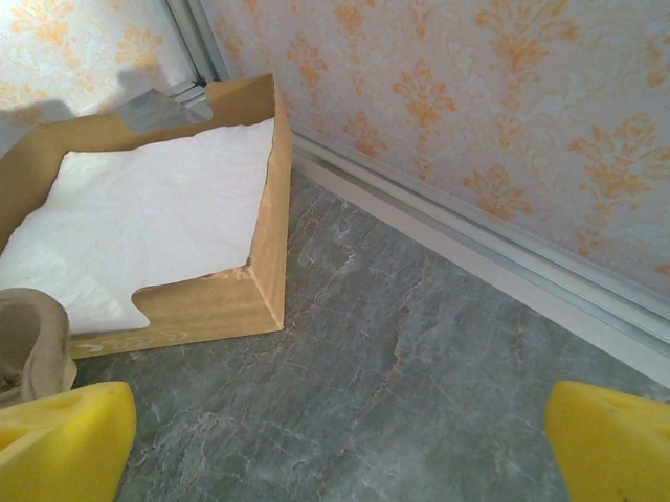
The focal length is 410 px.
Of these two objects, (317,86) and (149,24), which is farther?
(149,24)

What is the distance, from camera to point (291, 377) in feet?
0.697

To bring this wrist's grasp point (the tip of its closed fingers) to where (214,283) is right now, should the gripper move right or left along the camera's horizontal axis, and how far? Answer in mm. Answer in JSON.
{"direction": "left", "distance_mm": 60}

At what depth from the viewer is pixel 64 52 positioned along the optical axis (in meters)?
0.434

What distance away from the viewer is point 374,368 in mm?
208

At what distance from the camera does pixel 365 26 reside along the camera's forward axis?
0.312 m

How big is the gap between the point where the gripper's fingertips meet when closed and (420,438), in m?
0.109

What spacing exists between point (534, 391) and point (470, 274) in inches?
2.83

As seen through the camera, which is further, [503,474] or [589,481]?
[503,474]

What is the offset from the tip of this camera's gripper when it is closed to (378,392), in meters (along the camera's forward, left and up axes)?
(0.106, -0.019, -0.036)

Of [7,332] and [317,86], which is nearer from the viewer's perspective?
[7,332]

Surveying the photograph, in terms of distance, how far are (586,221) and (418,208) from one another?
4.36 inches

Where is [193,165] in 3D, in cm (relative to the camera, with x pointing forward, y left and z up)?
(32.3, 11.6, 6.5)

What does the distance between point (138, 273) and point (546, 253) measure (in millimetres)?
272

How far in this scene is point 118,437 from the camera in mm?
88

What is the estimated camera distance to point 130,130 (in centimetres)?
36.3

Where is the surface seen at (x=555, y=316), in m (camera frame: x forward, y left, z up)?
(0.212, -0.113, -0.036)

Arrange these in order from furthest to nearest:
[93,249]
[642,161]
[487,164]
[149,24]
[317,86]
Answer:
1. [149,24]
2. [317,86]
3. [487,164]
4. [93,249]
5. [642,161]

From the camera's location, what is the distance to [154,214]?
0.944 ft

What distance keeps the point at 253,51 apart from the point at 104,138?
0.624 ft

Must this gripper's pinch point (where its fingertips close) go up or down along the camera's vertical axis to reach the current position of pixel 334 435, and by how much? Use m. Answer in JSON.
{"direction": "down", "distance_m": 0.052}

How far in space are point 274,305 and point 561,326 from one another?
149 mm

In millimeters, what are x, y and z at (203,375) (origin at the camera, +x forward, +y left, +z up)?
(221, 74, -70)

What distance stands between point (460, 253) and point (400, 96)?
0.492 ft

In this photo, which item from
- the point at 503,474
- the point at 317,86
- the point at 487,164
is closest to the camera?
the point at 503,474

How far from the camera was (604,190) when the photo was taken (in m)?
0.248

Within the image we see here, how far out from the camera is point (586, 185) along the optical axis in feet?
0.836
